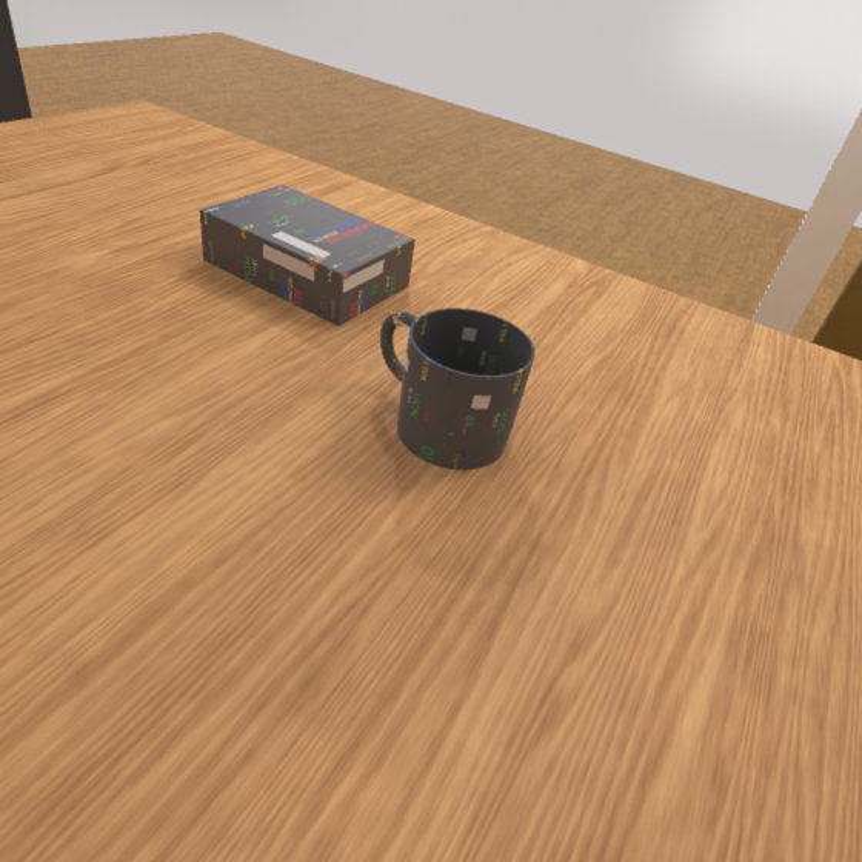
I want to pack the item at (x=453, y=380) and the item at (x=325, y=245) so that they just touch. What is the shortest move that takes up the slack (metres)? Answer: 0.079
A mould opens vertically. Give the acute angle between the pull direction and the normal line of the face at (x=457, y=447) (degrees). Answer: 88
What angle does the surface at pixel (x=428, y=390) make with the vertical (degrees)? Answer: 0
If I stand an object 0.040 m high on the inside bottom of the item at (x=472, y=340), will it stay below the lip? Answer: yep
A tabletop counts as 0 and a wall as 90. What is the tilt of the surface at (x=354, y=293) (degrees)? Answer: 90
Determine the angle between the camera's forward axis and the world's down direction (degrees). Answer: 51
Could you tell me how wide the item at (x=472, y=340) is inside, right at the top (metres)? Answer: 0.080
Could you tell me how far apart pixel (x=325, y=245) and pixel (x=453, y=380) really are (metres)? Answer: 0.238
